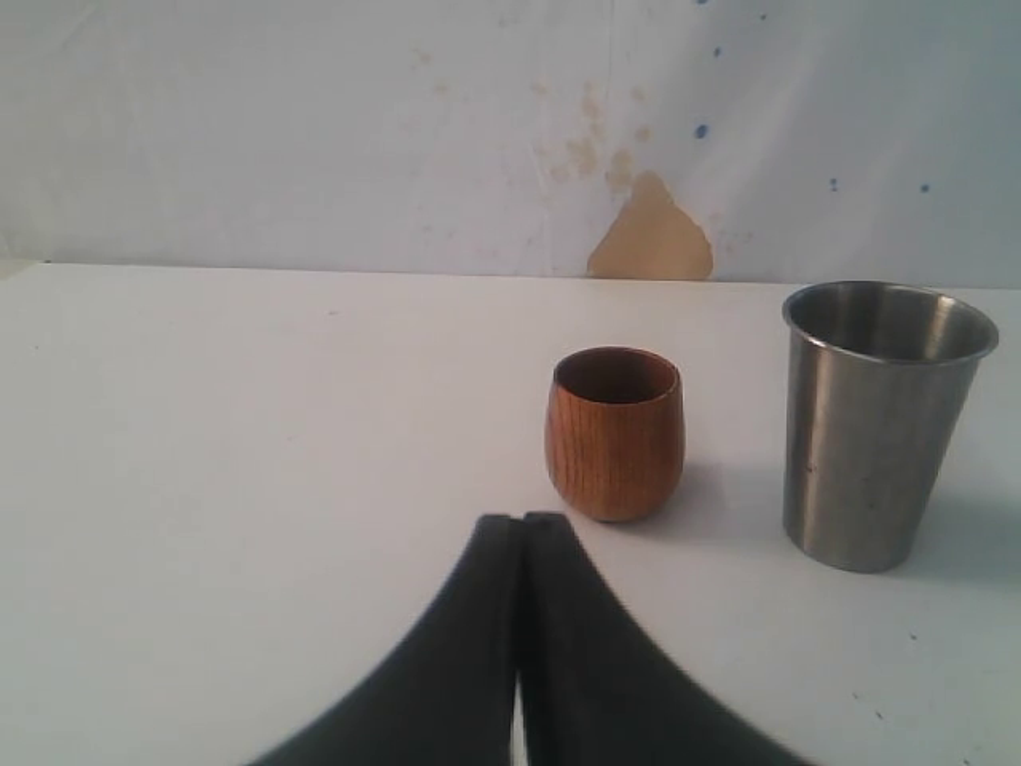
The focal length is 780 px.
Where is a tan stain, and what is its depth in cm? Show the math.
Pixel: (654, 240)
Edge pixels: (650, 173), (650, 278)
Apparent size = 278 - 173 = 105 px
True size: about 9.4 cm
Depth = focal length * true size / apparent size = 780 * 9.4 / 105 = 69.8 cm
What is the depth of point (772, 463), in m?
0.468
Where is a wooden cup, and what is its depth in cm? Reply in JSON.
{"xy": [614, 415], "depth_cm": 39.2}
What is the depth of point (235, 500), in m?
0.444
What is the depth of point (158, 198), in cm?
73.2
